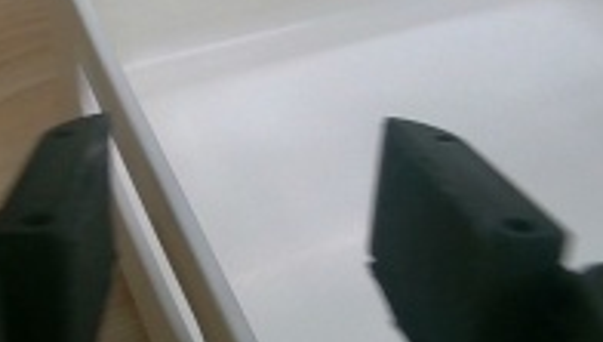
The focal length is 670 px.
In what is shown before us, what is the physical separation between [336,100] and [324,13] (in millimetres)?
40

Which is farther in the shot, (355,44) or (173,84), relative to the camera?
(355,44)

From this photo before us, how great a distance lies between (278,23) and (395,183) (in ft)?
0.533

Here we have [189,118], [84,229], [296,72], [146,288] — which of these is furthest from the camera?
[296,72]

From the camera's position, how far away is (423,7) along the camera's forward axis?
28.0 centimetres

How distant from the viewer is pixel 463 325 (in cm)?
8.4

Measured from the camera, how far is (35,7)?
0.235 meters

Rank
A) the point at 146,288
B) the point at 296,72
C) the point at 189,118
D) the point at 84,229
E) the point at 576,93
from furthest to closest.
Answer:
the point at 576,93 → the point at 296,72 → the point at 189,118 → the point at 146,288 → the point at 84,229

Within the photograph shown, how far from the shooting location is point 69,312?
0.244 ft

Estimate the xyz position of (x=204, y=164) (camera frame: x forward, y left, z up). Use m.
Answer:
(0.214, 0.032, 0.002)

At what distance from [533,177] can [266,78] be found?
0.097m

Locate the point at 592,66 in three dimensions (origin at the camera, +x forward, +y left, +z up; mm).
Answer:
(284, -112, 41)

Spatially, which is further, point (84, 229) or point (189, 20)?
point (189, 20)

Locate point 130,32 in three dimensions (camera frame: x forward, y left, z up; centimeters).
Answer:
(21.7, 5.7, 4.7)

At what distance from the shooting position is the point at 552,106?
0.266m

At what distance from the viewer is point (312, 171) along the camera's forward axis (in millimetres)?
223

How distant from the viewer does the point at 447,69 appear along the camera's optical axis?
264 mm

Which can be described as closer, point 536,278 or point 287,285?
point 536,278

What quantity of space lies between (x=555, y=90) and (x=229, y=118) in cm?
12.8

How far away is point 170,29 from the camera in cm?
22.6

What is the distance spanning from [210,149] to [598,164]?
0.450ft

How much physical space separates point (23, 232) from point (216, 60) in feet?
0.574

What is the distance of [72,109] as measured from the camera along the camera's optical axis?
0.212 meters
